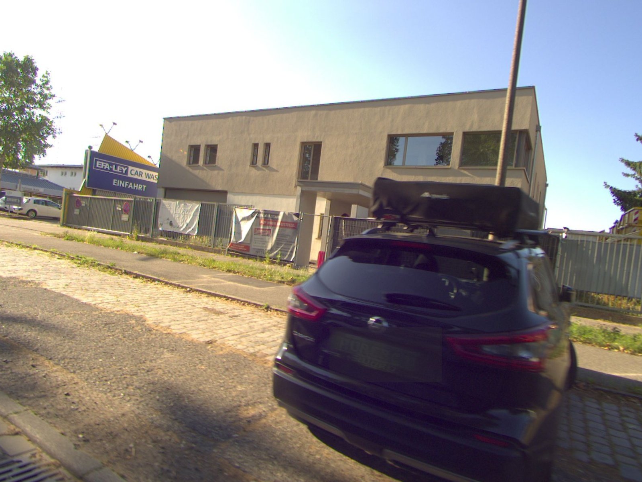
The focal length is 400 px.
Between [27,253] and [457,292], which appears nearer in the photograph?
[457,292]

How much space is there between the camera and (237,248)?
16.0 m

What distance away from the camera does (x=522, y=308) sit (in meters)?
2.08

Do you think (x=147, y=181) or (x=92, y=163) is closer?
(x=92, y=163)

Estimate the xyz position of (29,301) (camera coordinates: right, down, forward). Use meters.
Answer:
(-4.61, 0.92, 6.22)

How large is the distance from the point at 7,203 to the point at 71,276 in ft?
95.4

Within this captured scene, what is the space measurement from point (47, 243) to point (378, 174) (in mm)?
13357

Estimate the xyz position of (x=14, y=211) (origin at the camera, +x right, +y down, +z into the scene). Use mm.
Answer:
(-22766, -2130, 29420)

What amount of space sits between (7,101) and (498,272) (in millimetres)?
47441

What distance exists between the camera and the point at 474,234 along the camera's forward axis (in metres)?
2.96

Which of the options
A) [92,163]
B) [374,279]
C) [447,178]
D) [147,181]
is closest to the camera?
[374,279]

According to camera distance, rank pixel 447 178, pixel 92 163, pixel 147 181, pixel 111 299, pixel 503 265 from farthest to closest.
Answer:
1. pixel 147 181
2. pixel 92 163
3. pixel 447 178
4. pixel 111 299
5. pixel 503 265

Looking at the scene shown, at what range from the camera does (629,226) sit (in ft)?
59.9

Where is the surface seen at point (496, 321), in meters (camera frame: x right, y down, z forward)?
(0.90, 0.40, 2.02)

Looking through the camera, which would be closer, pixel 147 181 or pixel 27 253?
pixel 27 253

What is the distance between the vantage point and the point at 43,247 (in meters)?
12.4

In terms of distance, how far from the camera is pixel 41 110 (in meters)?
40.7

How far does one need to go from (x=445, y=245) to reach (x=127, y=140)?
3009 centimetres

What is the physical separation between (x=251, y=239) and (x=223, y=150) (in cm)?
1009

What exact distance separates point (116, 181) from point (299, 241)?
18.3 m

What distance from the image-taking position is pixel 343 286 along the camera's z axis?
2.60 meters

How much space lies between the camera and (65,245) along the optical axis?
44.7 ft

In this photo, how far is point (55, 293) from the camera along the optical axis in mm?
6890
